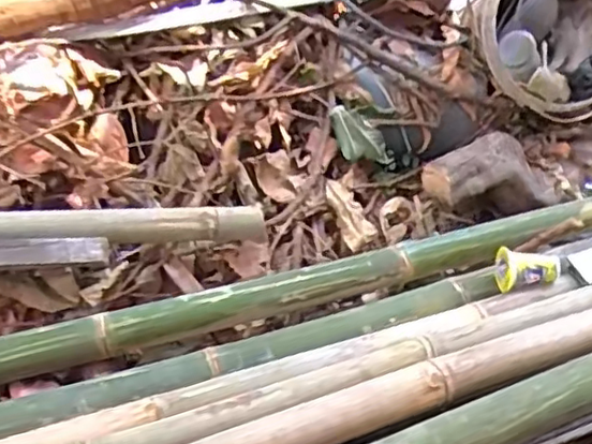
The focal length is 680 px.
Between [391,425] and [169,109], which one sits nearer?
[391,425]

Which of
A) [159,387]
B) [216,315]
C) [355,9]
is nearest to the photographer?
[159,387]

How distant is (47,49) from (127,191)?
0.264 m

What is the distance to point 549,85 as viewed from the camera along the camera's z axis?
4.377 ft

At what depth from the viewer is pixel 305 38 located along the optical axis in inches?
54.27

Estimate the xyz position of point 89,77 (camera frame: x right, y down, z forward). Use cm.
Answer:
(-36.1, -25.1, 125.1)

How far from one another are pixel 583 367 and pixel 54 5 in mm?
998

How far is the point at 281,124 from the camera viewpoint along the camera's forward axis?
1.366 meters

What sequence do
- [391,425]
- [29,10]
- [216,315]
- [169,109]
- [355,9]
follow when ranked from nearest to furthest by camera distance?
1. [391,425]
2. [216,315]
3. [29,10]
4. [169,109]
5. [355,9]

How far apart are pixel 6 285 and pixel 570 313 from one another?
880 mm

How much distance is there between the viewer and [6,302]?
3.739 ft

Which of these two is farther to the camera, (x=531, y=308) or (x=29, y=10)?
(x=29, y=10)

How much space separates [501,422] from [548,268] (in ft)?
1.242

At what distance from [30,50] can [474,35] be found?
882 mm

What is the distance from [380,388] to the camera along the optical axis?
855mm

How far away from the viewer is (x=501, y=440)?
0.787m

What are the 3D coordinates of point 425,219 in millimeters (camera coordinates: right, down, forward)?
(270, -5, 1406)

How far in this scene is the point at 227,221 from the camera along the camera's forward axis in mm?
1150

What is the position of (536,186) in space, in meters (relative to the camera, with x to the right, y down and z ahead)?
(0.495, -0.074, 1.374)

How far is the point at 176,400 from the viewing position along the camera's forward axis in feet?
2.904

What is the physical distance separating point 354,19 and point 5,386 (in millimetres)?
984

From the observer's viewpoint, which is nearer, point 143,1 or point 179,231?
point 179,231

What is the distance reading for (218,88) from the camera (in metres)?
1.283
